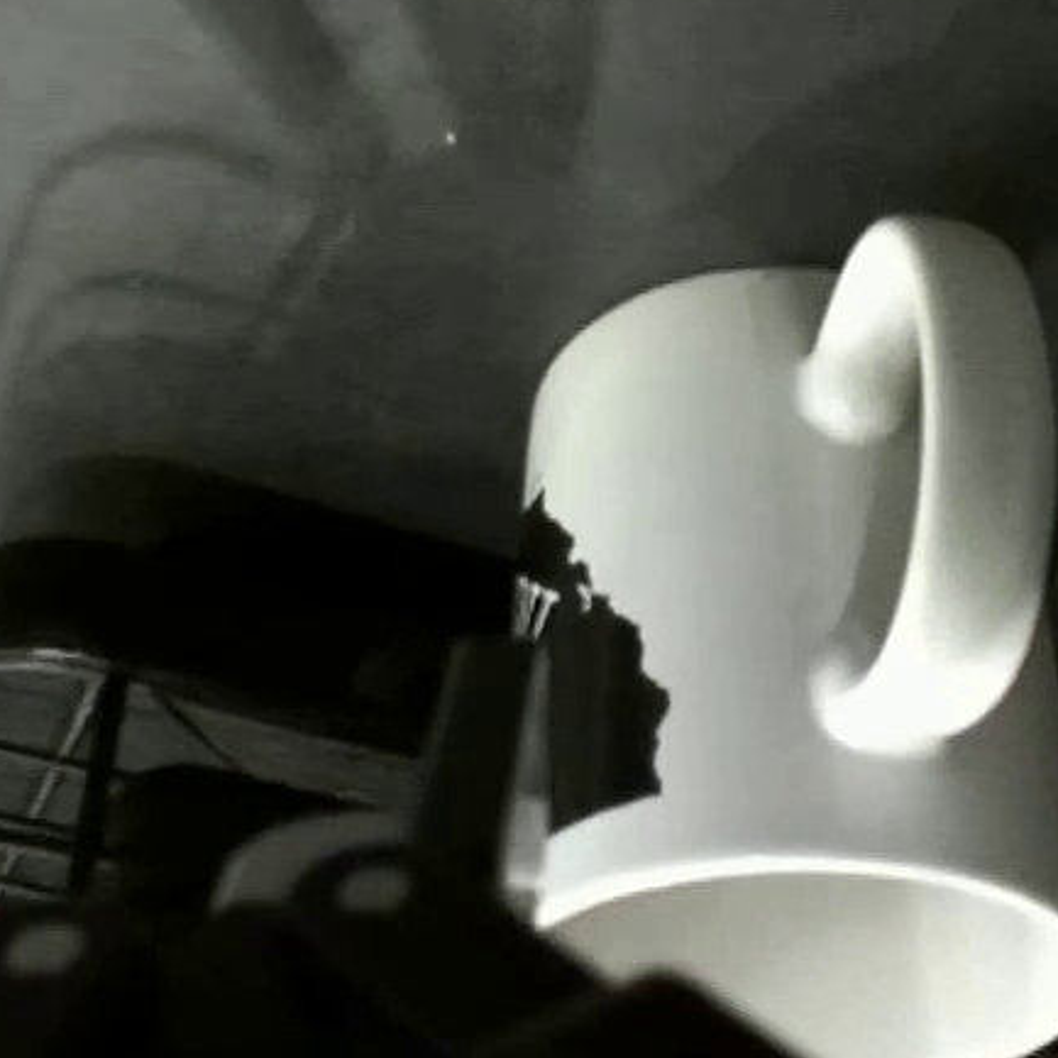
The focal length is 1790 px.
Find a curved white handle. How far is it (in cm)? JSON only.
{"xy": [934, 343], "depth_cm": 22.7}
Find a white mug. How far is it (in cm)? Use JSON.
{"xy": [792, 445], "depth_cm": 26.5}
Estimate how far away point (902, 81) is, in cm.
26.4
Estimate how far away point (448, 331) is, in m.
0.30
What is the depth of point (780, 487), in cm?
26.0
